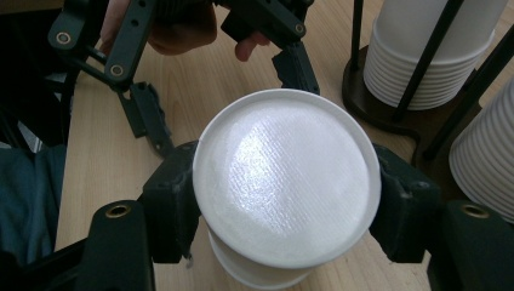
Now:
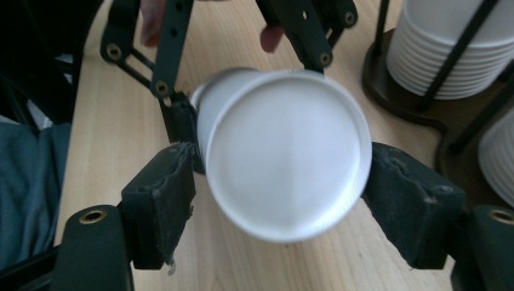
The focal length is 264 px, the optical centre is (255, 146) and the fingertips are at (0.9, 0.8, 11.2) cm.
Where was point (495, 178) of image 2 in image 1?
[463, 180]
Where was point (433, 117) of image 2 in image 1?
[407, 126]
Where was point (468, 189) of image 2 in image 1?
[442, 187]
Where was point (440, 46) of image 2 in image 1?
[407, 64]
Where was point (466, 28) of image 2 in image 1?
[426, 49]
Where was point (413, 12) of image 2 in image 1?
[381, 33]
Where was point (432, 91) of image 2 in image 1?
[404, 103]
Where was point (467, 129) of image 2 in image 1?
[437, 136]
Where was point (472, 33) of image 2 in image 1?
[431, 53]
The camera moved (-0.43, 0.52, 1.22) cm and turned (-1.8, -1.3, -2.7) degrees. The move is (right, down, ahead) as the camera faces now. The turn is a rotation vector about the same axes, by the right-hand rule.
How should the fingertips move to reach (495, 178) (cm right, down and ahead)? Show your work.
Same point in image 1: (463, 180)
Lens distortion: small
Without the rotation = (463, 180) rotated by (1.8, 1.3, 2.7) degrees = (470, 182)
Disparity in x = 470 - 495 = -25 px
Pixels from centre = 470 - 255 = 215 px
Depth = (focal length * move right - pixels from centre * move ahead) / disparity = (264 * (-0.43) - 215 * 1.22) / (-25) = (-113.52 - 262.3) / (-25) = -375.82 / (-25) = 15.0 cm
Right of the camera ≈ 13.8 cm
Down from the camera ≈ 1.9 cm
From the fingertips = (right, down, depth) - fingertips = (13.8, 1.9, 15.0) - (0.9, 0.8, 11.2) = (12.9, 1.1, 3.8) cm
Between the fingers? no
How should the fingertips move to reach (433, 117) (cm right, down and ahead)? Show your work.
Same point in image 1: (407, 126)
Lens distortion: small
Without the rotation = (407, 126) rotated by (1.8, 1.3, 2.7) degrees = (416, 125)
Disparity in x = 416 - 433 = -17 px
Pixels from centre = 416 - 255 = 161 px
Depth = (focal length * move right - pixels from centre * move ahead) / disparity = (264 * (-0.43) - 161 * 1.22) / (-17) = (-113.52 - 196.42) / (-17) = -309.94 / (-17) = 18.2 cm
Right of the camera = (x - centre x) * depth / focal length = (433 - 255) * 18.2 / 264 = 12.3 cm
Down from the camera = (y - centre y) * depth / focal length = (117 - 146) * 18.2 / 264 = -2.0 cm
From the fingertips = (right, down, depth) - fingertips = (12.3, -2.0, 18.2) - (0.9, 0.8, 11.2) = (11.4, -2.8, 7.0) cm
Between the fingers? no
